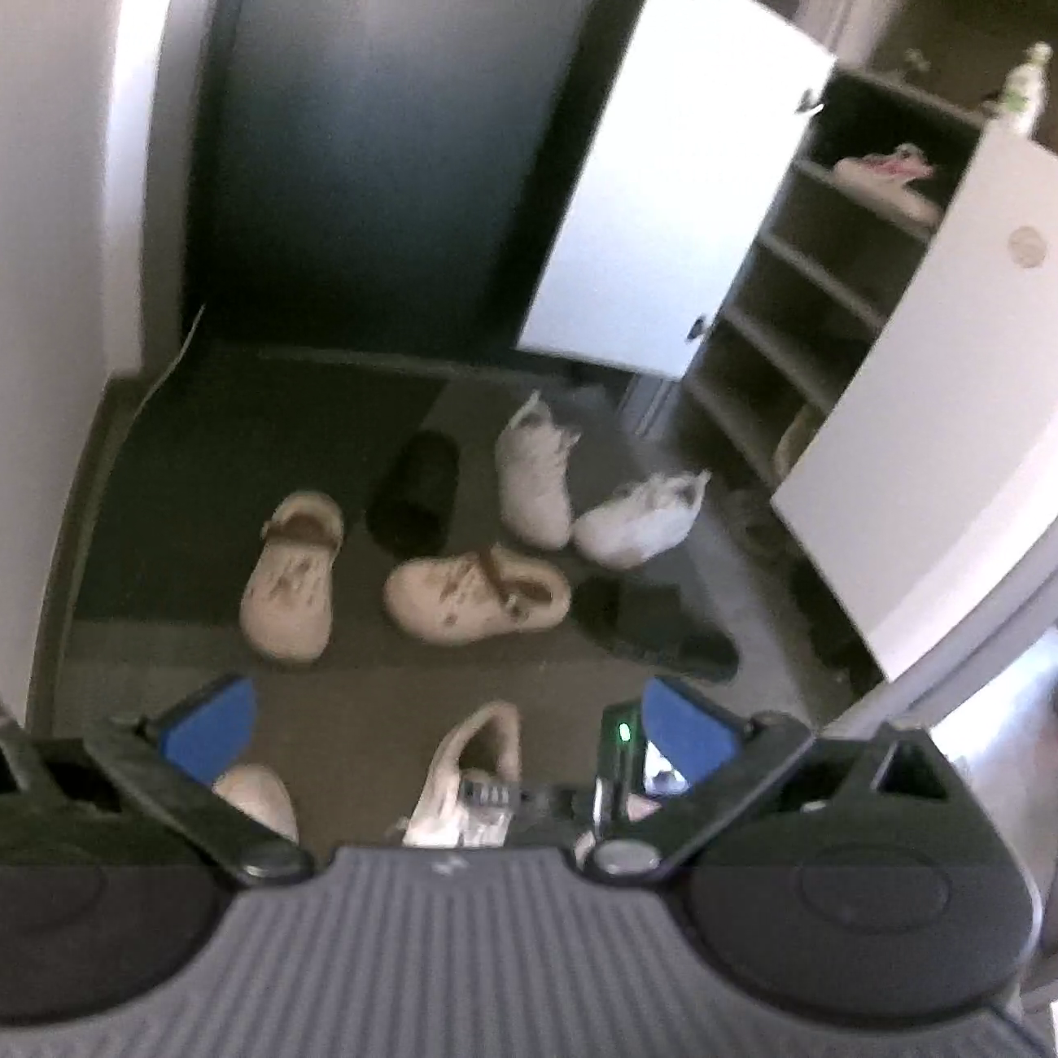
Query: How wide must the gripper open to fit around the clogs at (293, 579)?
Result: About 9.9 centimeters.
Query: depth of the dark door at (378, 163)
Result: About 92.2 centimeters.
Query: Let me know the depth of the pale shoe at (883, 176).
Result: It's roughly 62.5 centimeters from the lens.
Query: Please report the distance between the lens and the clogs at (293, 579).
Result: The clogs at (293, 579) sits about 68.9 centimeters away.
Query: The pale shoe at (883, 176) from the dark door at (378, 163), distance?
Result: The distance is about 86.0 centimeters.
